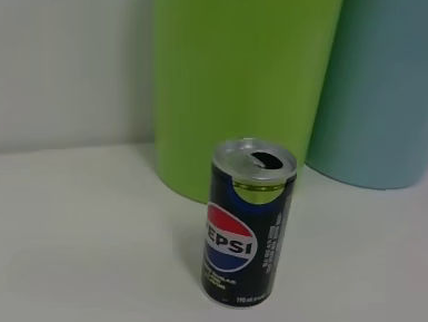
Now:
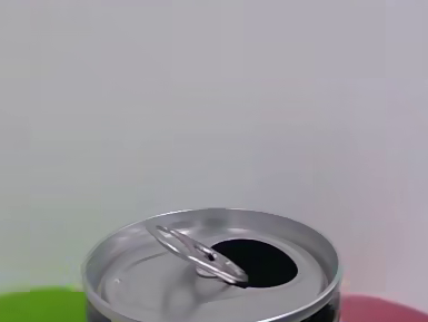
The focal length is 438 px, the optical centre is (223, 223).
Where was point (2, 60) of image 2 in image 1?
out of view
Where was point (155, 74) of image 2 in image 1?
out of view
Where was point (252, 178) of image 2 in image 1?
out of view
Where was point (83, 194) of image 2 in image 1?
out of view
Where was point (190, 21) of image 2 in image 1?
out of view
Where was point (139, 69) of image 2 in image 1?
out of view
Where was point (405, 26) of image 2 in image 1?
out of view
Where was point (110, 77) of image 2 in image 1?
out of view
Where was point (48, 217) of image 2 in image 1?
out of view
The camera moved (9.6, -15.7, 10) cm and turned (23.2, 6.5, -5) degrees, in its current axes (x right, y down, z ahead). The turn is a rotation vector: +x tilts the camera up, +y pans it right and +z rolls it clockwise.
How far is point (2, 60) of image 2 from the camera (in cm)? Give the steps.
Match in image 1: out of view, so can't triangulate
Depth ≈ 32.1 cm
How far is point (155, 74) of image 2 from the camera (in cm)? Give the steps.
Match in image 1: out of view, so can't triangulate
Depth ≈ 36.7 cm
